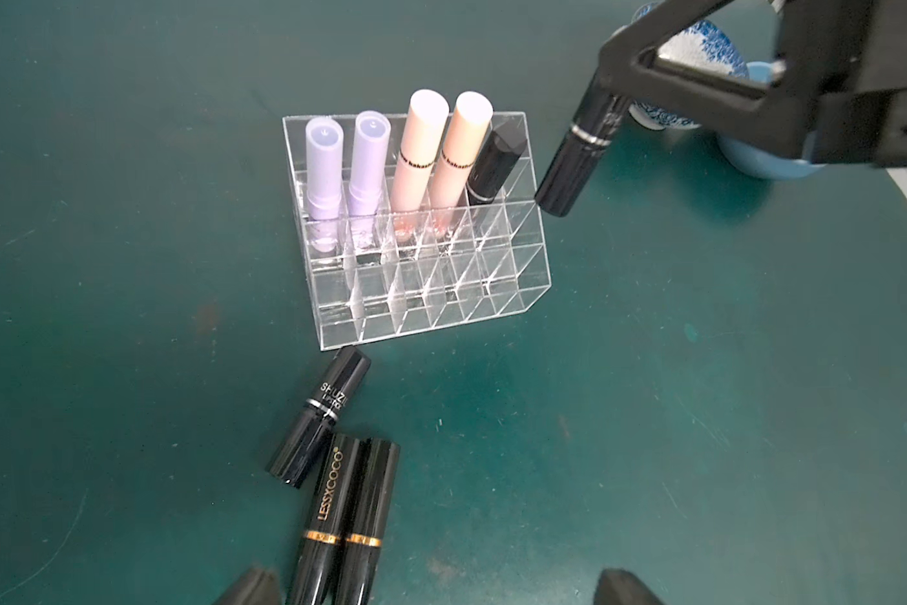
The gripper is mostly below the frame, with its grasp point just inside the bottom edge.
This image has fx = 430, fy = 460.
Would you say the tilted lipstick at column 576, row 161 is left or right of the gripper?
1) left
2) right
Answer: 2)
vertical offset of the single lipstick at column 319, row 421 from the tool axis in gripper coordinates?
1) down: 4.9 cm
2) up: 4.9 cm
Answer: 1)
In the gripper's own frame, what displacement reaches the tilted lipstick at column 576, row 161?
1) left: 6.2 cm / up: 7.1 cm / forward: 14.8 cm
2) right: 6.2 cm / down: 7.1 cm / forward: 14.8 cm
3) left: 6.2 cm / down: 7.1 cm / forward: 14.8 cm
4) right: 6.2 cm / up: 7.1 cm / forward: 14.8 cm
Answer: 4)
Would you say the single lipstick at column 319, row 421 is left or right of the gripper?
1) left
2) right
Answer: 1)
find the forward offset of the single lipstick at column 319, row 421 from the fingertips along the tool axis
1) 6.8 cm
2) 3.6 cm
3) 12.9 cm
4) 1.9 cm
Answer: 3)
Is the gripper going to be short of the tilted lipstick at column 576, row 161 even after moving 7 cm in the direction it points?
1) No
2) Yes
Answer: 2)
